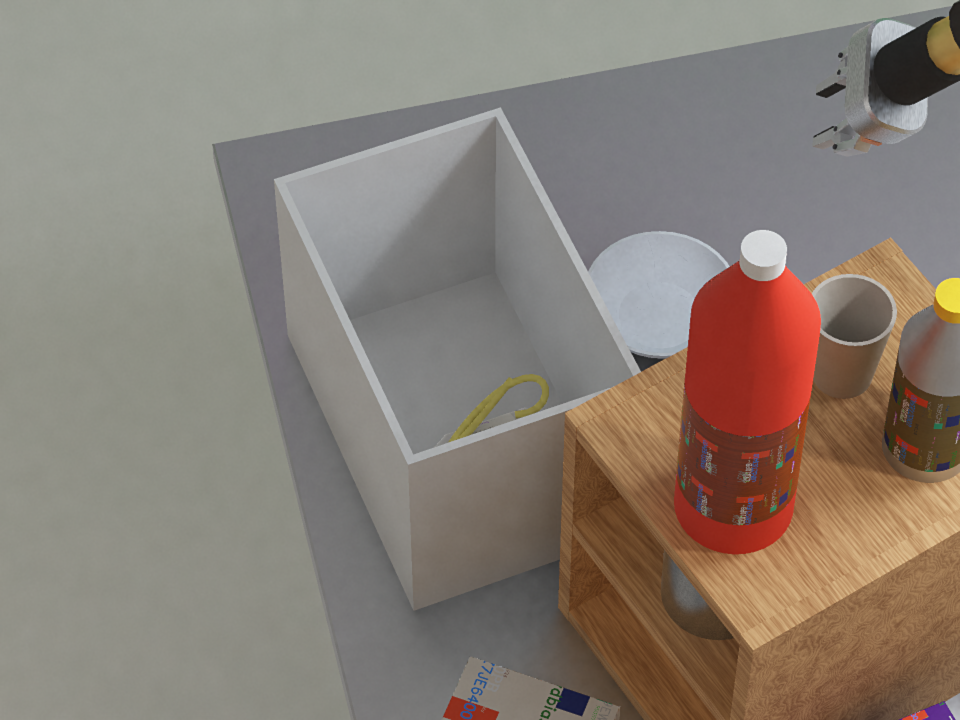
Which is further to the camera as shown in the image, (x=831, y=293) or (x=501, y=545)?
(x=501, y=545)

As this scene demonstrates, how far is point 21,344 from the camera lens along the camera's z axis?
3.546 m

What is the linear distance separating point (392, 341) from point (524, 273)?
0.459 ft

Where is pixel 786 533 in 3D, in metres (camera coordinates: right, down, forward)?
(0.224, 0.127, 2.311)

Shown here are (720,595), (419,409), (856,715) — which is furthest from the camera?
(419,409)

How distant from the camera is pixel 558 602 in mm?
2599

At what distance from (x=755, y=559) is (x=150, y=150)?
1.572m

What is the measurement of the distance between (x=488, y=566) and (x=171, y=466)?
925mm

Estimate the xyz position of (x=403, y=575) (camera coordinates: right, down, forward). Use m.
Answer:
(-0.063, 0.177, 2.597)

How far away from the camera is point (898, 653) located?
7.939 ft

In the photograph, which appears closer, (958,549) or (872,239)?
(958,549)

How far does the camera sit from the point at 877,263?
2451 millimetres

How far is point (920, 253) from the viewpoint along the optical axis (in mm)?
2814

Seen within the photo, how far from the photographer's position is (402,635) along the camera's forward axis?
259.2cm

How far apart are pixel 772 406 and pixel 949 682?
0.477 metres

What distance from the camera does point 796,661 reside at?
2.316m

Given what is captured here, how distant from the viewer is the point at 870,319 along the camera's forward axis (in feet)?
7.756
